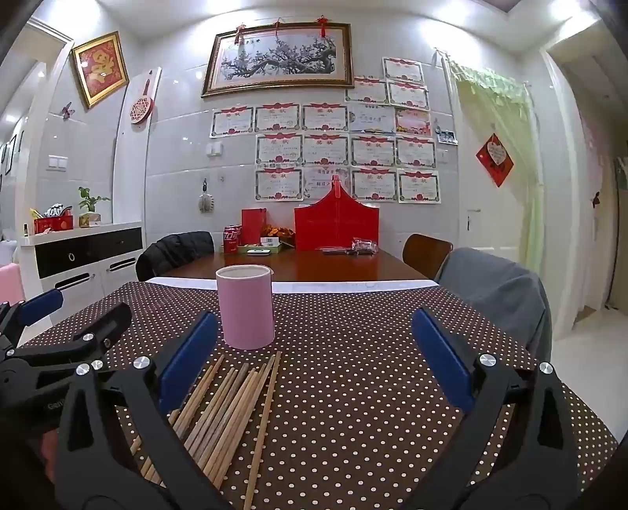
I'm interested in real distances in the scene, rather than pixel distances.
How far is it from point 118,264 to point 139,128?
950 mm

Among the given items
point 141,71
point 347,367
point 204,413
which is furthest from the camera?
point 141,71

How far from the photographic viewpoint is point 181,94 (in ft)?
4.06

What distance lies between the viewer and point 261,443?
0.15 metres

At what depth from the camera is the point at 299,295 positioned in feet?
1.72

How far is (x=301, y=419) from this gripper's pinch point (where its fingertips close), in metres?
0.14

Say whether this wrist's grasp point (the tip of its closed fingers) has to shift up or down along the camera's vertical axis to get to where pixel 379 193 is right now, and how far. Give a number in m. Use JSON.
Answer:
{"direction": "up", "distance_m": 0.307}

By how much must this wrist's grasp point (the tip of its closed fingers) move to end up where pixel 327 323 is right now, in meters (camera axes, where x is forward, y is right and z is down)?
(0.263, 0.019, 0.101)

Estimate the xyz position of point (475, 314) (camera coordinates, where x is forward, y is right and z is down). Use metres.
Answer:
(0.371, 0.302, 0.138)

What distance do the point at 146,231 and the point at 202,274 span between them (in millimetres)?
1053

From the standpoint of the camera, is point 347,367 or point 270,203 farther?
point 270,203

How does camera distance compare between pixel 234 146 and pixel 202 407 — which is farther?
pixel 234 146

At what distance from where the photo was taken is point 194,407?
0.586 ft

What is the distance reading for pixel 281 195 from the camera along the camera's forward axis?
1.33 m

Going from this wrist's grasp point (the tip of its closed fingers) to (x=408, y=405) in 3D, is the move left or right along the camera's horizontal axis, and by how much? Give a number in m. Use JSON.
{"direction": "right", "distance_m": 0.094}

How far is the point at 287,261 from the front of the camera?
2.926 ft

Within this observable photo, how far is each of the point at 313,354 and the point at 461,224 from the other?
141.9 centimetres

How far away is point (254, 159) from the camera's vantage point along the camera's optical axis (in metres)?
1.30

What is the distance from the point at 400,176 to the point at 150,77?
6.296 ft

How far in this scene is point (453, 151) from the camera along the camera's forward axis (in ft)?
4.20

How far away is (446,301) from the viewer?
45.1cm

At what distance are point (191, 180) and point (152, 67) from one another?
112.0 centimetres

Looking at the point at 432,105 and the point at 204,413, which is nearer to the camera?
the point at 204,413

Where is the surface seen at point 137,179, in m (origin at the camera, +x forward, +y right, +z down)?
(1.294, -1.216, -0.431)

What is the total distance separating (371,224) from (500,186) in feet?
4.00

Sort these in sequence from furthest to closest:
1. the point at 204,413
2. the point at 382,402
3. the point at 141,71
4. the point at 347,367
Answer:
the point at 141,71 > the point at 347,367 > the point at 382,402 > the point at 204,413

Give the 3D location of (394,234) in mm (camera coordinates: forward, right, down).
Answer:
(1346, 456, -41)
